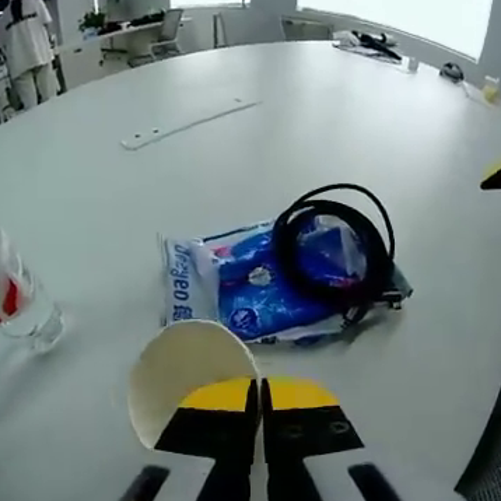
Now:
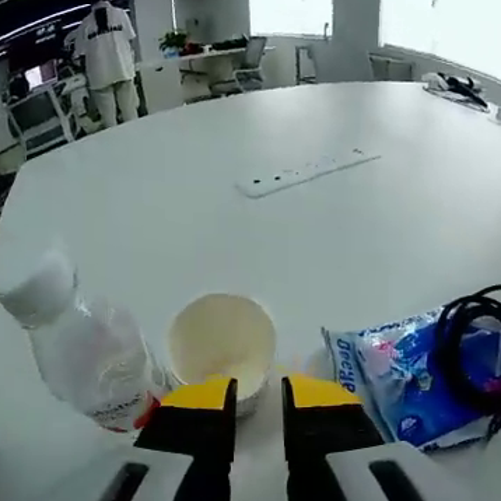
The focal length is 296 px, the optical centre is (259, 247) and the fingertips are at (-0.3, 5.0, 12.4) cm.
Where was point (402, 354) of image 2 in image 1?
[238, 253]
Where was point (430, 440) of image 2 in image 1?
[269, 333]
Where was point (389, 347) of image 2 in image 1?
[228, 249]
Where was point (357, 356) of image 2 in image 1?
[193, 257]
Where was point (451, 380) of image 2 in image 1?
[292, 276]
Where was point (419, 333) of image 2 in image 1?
[262, 236]
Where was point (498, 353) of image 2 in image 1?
[342, 249]
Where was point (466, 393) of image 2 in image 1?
[310, 289]
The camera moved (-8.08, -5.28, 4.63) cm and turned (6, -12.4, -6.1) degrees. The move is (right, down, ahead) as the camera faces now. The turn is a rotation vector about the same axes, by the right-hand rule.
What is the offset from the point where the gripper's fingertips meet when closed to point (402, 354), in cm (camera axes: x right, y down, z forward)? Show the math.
Match in image 1: (238, 253)
Lens distortion: too large to triangulate
Depth by eye: about 20.9 cm
Right of the camera: about 11.6 cm
Down from the camera: about 8.7 cm
Offset = (right, down, depth) - fingertips = (11.6, 8.7, 20.9) - (-0.3, 5.0, 12.4) = (11.9, 3.7, 8.5) cm
Between the fingers? no
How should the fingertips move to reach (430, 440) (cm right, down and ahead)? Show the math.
Match in image 1: (269, 333)
Lens distortion: too large to triangulate
Depth by eye: about 15.6 cm
Right of the camera: about 12.6 cm
Down from the camera: about 14.2 cm
Offset = (right, down, depth) - fingertips = (12.6, 14.2, 15.6) - (-0.3, 5.0, 12.4) = (12.9, 9.2, 3.2) cm
Between the fingers? no
